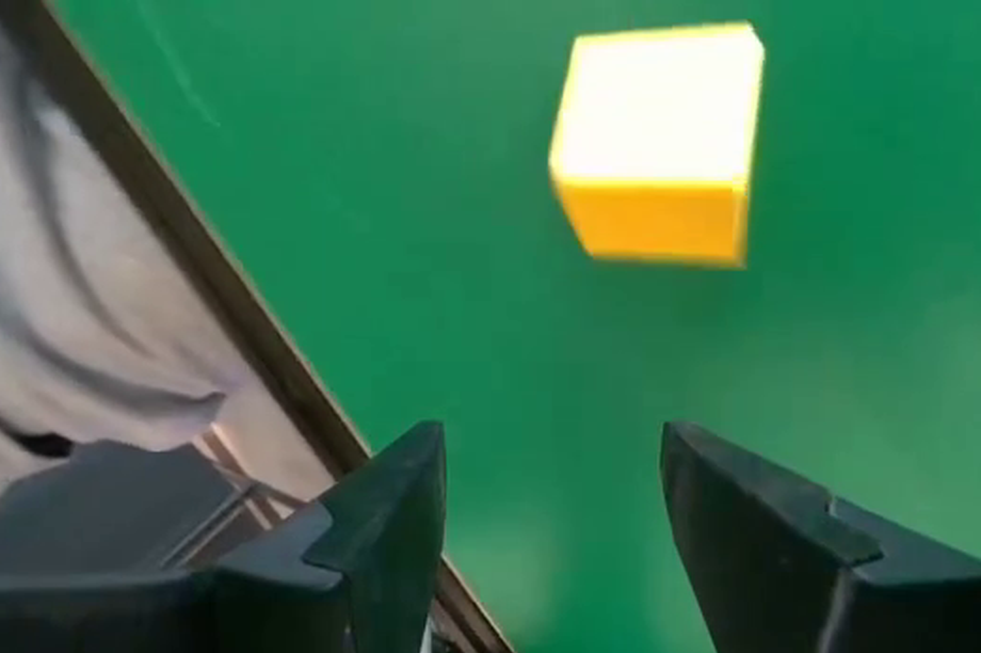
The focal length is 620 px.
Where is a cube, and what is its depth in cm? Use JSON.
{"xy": [661, 140], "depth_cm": 10.8}
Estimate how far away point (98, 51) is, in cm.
17.1
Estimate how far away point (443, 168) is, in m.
0.146
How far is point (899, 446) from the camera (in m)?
0.133
